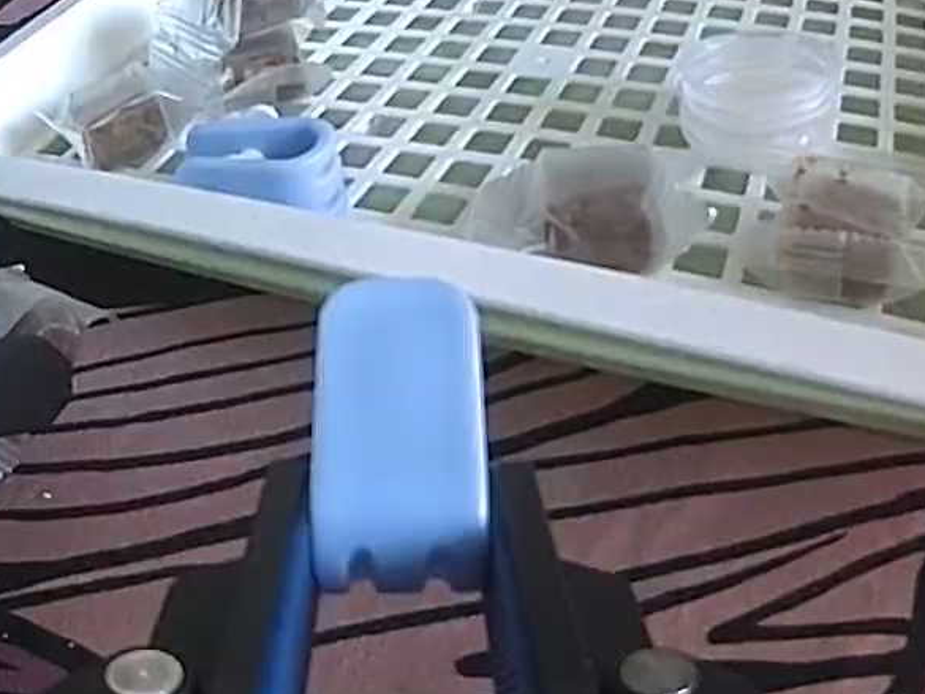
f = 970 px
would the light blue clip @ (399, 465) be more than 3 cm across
No
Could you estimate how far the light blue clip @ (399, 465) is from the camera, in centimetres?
Approximately 10.9 cm
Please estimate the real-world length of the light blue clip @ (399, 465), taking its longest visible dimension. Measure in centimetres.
Approximately 3.9 cm
